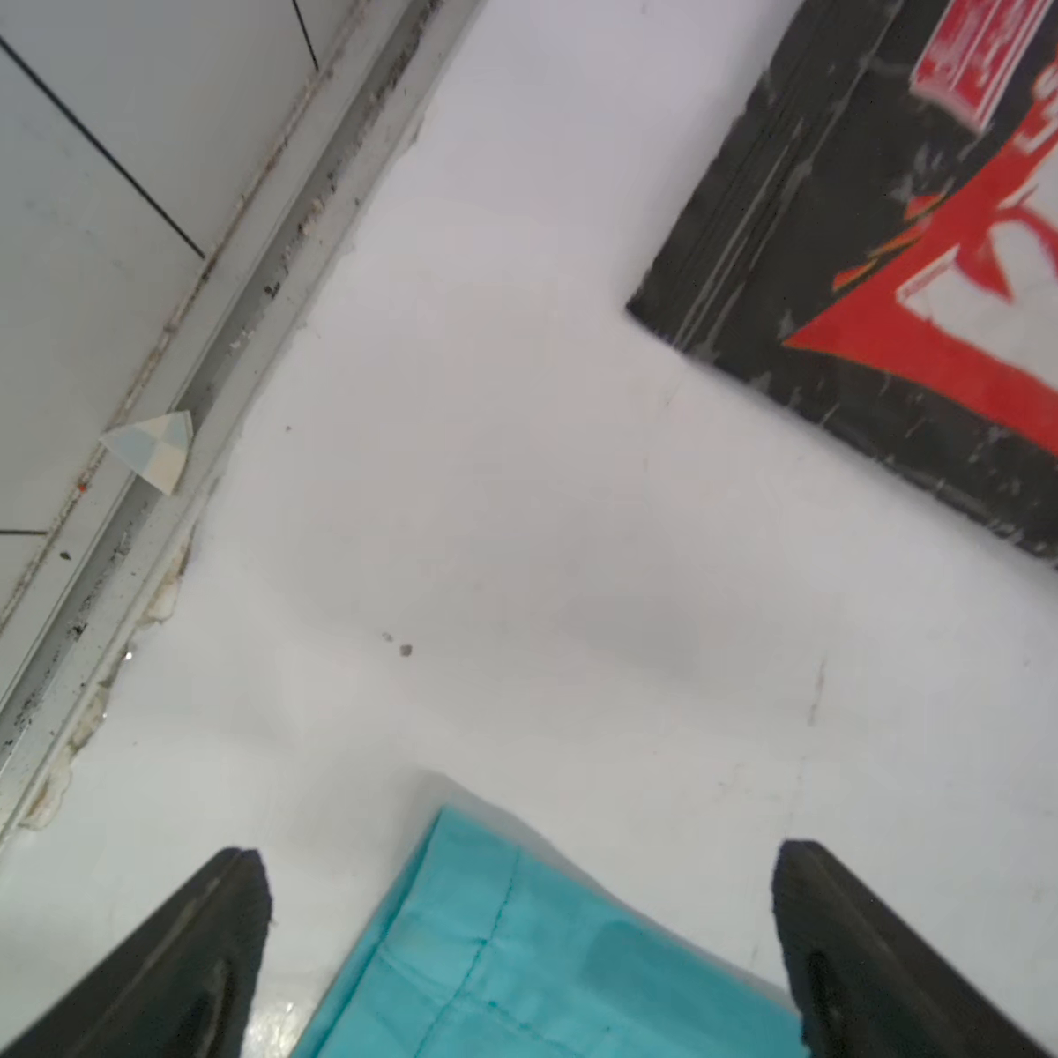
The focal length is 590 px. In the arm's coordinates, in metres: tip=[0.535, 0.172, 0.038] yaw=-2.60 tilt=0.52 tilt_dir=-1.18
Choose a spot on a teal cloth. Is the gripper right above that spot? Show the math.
Teal cloth: pixel (500, 964)
Spot straight below the gripper: (483, 808)
Gap right in the image ≈ 0.003 m
Gap up in the image ≈ -0.028 m
Image right, in the arm's axes = (cos(yaw), sin(yaw)) = (cos(-2.60), sin(-2.60)) = (-0.857, -0.516)
Image up, in the arm's axes = (-sin(yaw), cos(yaw)) = (0.516, -0.857)
Move = gap right · image right + gap up · image up = 0.003 · (-0.857, -0.516) + (-0.028) · (0.516, -0.857) = (-0.017, 0.022) m
New position = tip + move = (0.535, 0.172) + (-0.017, 0.022) = (0.518, 0.194) m
Length of the move = √((-0.017)² + 0.022²) = 0.028 m
Lined up (within 0.02 m)? 0.028 ≥ 0.02, so no
